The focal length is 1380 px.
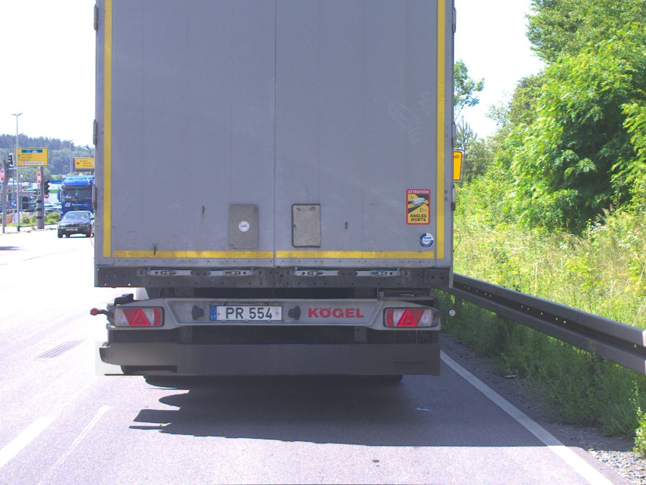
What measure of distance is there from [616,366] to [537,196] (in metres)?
24.5

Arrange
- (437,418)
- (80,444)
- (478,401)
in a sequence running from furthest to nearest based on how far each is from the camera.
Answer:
(478,401)
(437,418)
(80,444)

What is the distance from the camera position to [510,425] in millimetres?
10223

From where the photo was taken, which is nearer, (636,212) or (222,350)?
(222,350)

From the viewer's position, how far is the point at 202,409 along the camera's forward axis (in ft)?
35.1

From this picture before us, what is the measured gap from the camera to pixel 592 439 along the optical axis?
9.83 metres

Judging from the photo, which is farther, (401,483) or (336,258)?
(336,258)

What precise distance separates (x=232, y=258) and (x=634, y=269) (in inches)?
486

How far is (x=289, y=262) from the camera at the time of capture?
963 cm

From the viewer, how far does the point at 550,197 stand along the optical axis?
111 feet

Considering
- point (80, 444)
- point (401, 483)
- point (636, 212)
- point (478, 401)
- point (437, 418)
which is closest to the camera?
point (401, 483)

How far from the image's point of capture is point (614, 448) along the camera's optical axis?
30.9 ft

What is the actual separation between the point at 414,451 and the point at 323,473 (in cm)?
112

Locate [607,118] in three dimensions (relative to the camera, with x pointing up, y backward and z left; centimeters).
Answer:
(254, -2854, -587)

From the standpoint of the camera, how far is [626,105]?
28.6m

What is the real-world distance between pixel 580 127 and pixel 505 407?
63.0ft

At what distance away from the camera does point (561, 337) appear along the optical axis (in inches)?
485

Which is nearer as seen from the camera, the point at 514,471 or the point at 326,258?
the point at 514,471

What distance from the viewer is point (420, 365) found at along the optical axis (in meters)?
9.80

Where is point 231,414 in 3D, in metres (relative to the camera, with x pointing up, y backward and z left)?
(-1.29, -10.49, 0.69)

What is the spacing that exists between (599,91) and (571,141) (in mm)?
1315

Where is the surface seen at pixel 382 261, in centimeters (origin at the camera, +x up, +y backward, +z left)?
(-13, -971, -42)

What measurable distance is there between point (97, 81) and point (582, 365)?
15.9 feet
